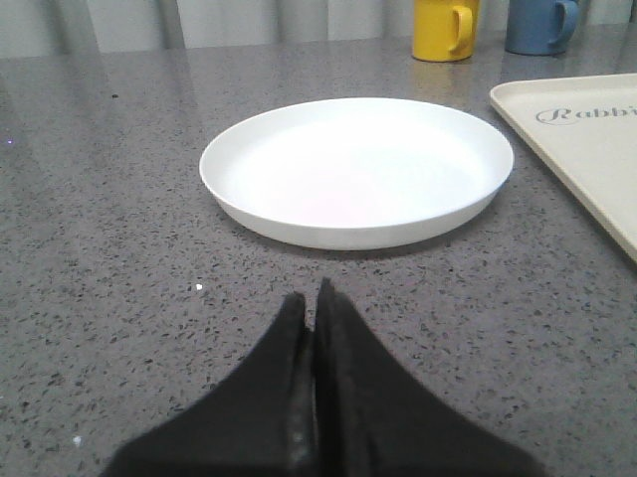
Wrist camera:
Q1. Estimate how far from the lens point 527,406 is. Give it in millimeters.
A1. 158

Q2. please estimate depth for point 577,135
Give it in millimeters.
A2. 336

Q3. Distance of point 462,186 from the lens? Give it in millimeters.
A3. 285

